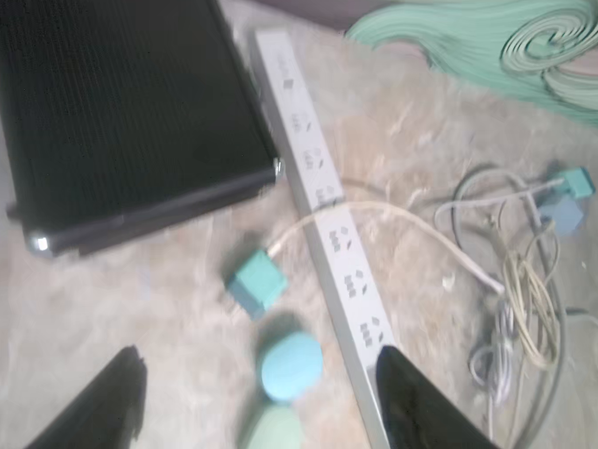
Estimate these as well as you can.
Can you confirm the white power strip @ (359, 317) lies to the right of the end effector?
yes
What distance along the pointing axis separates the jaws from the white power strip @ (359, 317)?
Around 14.3 centimeters to go.
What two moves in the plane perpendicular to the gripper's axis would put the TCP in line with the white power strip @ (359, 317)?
Go 9.9 centimeters to the right and 14.7 centimeters down.
